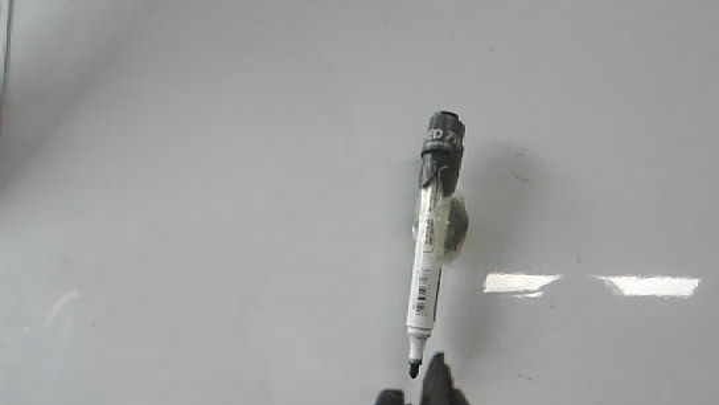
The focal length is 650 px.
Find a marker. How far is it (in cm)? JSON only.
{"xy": [442, 151], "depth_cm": 28.5}
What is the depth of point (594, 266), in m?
0.355
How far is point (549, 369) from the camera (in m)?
0.350
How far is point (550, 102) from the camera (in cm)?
36.6
